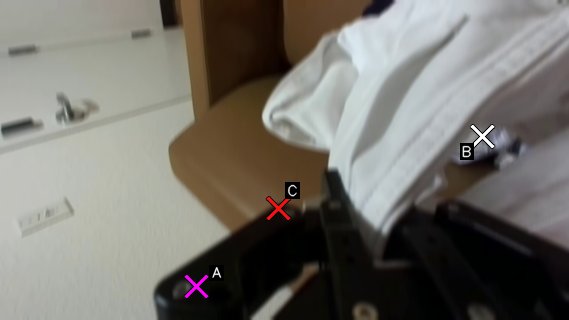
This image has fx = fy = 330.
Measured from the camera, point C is 12cm away.
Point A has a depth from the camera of 9cm.
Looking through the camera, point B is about 65cm away.
